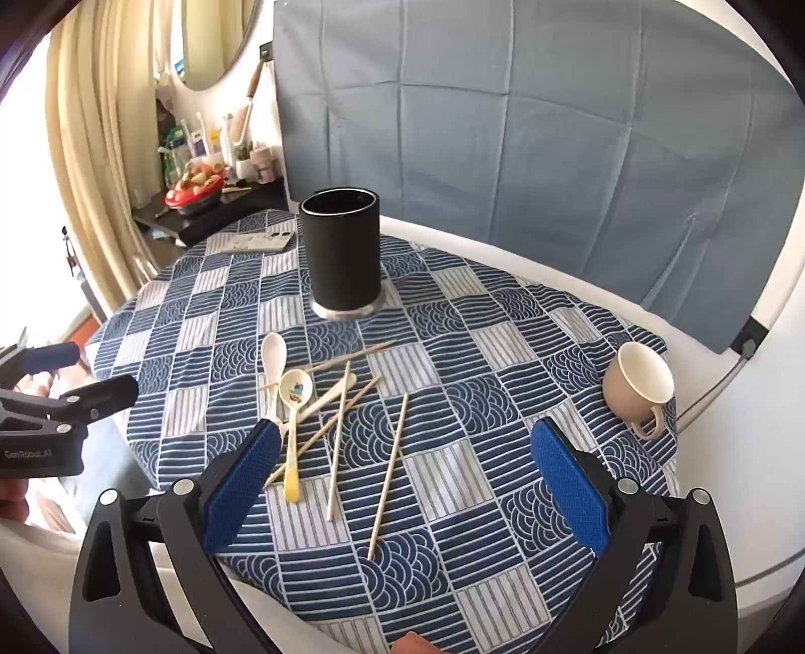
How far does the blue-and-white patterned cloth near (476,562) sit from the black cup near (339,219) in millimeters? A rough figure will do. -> 391 millimeters
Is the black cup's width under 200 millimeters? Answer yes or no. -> yes
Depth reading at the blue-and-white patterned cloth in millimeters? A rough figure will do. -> 223 millimeters
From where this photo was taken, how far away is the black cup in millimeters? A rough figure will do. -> 341 millimeters
